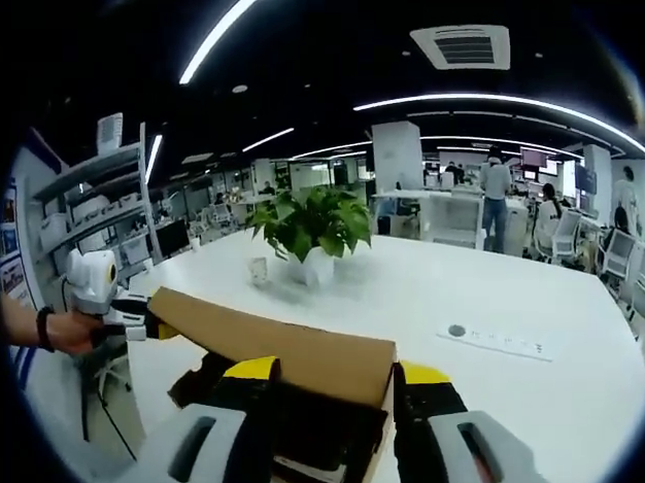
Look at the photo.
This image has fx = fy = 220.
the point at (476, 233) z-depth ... 143.3 centimeters
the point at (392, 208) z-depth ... 423.6 centimeters
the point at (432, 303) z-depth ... 49.7 centimeters
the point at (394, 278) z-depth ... 65.6 centimeters
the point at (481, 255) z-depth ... 72.5 centimeters
